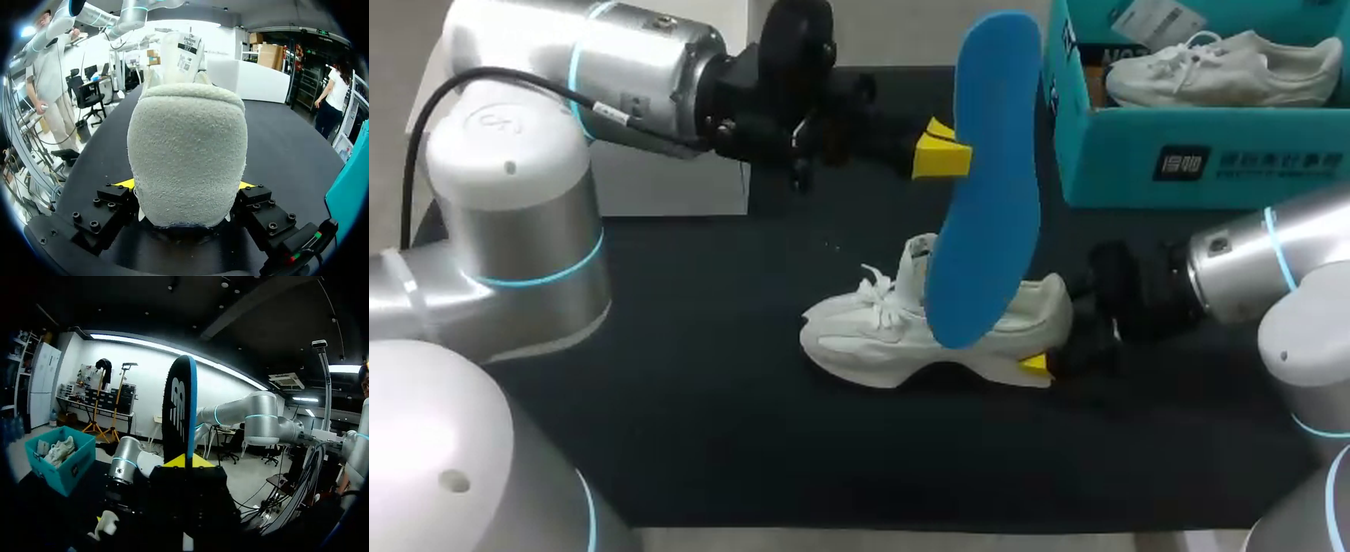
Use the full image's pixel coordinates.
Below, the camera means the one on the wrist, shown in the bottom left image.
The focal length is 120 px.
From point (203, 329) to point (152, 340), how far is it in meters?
1.246

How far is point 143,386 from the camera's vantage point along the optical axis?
2894mm

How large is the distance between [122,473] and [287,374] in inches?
150.06

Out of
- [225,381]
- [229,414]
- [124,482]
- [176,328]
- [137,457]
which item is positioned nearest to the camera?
[124,482]

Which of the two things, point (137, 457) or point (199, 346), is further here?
point (199, 346)

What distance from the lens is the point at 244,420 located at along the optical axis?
406 mm

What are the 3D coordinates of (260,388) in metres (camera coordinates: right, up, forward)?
(2.650, 0.820, 3.853)

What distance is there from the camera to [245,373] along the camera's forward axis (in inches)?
134.72

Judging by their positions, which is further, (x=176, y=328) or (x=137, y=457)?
(x=176, y=328)

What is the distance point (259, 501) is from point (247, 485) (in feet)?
1.697

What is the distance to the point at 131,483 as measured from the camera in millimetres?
326

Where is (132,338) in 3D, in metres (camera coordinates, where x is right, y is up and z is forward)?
(-1.355, 1.728, 2.316)

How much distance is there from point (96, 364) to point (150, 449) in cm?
229.9

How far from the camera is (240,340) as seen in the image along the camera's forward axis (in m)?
2.796

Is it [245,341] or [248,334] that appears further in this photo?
[245,341]

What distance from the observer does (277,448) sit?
10.237 ft

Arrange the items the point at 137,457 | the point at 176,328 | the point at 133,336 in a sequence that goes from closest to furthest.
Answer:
the point at 137,457
the point at 133,336
the point at 176,328

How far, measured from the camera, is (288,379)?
2569 millimetres

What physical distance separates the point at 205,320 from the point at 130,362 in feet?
7.086

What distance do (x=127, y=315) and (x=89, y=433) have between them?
3.102 meters

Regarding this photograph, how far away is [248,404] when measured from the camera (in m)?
0.374

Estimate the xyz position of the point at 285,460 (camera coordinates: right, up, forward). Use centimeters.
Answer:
(391.5, -207.3, 344.1)

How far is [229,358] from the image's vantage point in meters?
3.176
